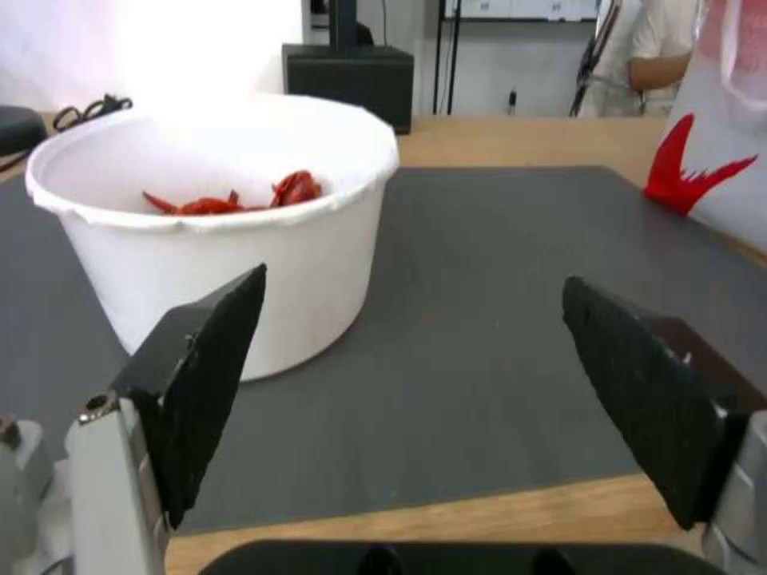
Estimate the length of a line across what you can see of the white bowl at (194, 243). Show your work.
True size ≈ 17.5 cm
Endpoints: (78, 255), (377, 225)
Size in pixels = √((377 - 78)² + (255 - 225)²) = 301 px
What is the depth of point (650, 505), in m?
0.20
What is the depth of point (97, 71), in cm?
68.3
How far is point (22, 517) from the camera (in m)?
0.07
